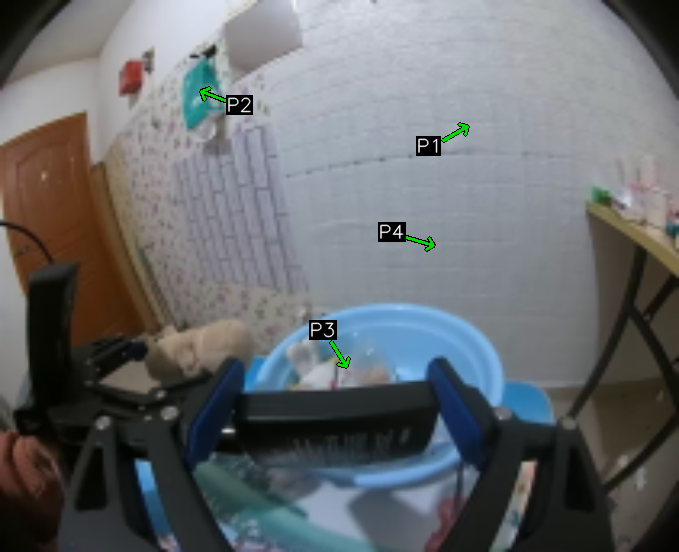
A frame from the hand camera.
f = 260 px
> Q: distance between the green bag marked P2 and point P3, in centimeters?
approximately 93.7 cm
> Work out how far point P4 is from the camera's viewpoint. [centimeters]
approximately 66.4 cm
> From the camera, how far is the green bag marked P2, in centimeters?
approximately 60.6 cm
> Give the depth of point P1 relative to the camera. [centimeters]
approximately 48.0 cm
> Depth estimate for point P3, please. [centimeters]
approximately 30.6 cm
